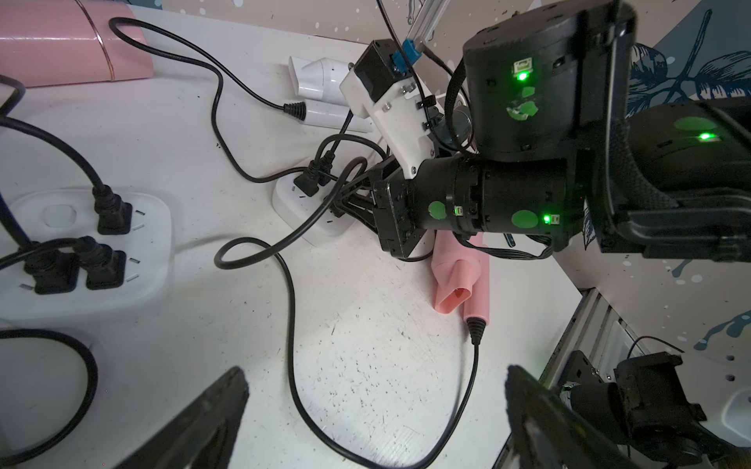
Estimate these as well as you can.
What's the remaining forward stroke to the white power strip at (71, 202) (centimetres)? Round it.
13 centimetres
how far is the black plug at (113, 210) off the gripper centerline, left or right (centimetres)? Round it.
left 19 centimetres
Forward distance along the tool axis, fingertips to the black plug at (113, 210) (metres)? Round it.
0.12 metres
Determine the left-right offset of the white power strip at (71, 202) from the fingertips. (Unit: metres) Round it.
left 0.24 metres
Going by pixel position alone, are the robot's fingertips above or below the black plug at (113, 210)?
below
